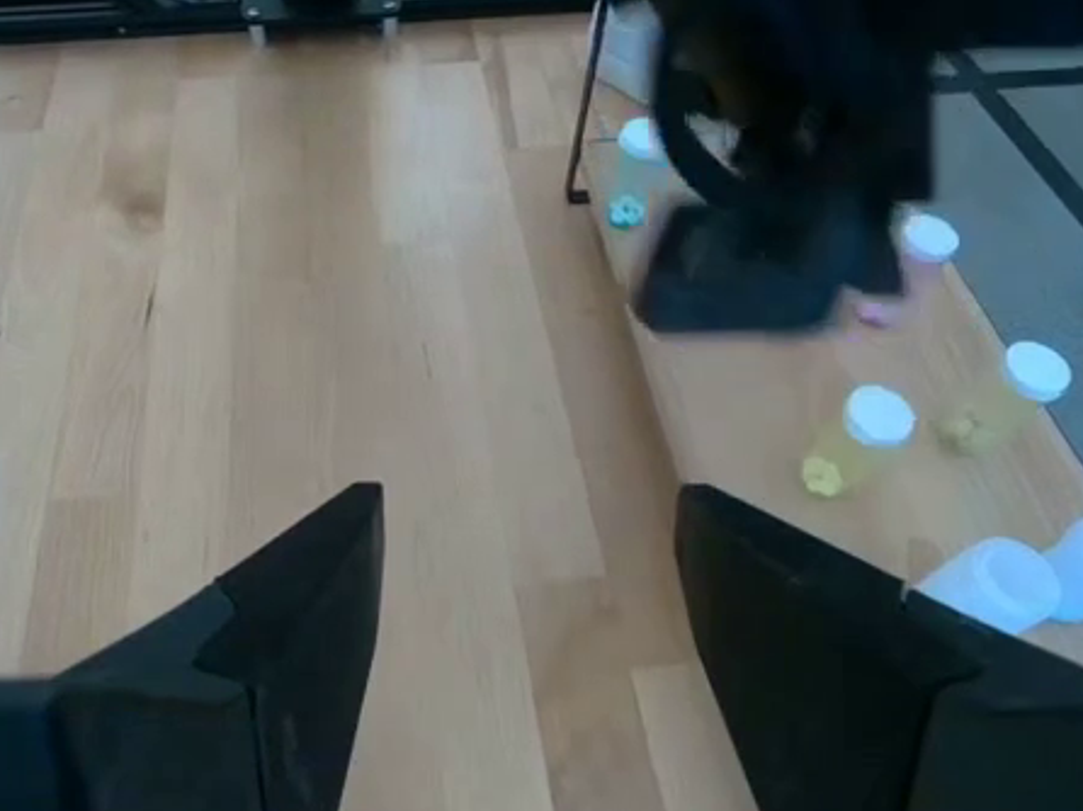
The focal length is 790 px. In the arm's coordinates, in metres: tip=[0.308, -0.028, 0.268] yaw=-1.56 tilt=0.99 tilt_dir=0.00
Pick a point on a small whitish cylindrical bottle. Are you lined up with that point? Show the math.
Small whitish cylindrical bottle: at (868, 435)
Where the gripper would land, going straight down: (469, 807)
Error right in the picture: about 0.162 m
Error up in the picture: about 0.121 m
Picture right, in the arm's axes = (cos(yaw), sin(yaw)) = (cos(-1.56), sin(-1.56)) = (0.011, -1.000)
Picture up, in the arm's axes = (-sin(yaw), cos(yaw)) = (1.000, 0.011)
Move = error right * picture right + error up * picture up = 0.162 * (0.011, -1.000) + 0.121 * (1.000, 0.011) = (0.123, -0.161) m
New position = tip + move = (0.308, -0.028) + (0.123, -0.161) = (0.431, -0.189) m
Length of the move = sqrt(0.123^2 + (-0.161)^2) = 0.203 m
Lined up (within 0.02 m)? 0.203 >= 0.02, so no
